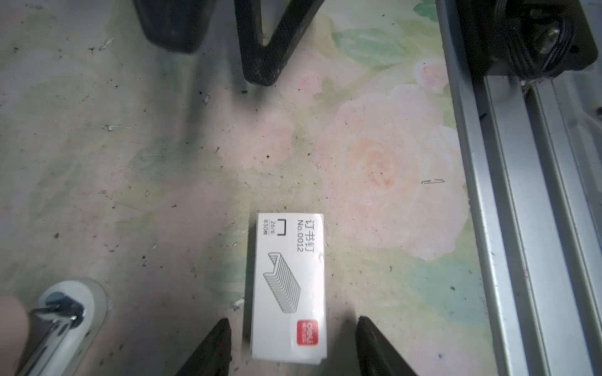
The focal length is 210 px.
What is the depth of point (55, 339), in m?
0.086
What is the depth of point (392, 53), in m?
0.137
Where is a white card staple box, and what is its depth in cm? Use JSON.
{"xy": [289, 279], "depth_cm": 8.9}
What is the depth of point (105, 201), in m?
0.113
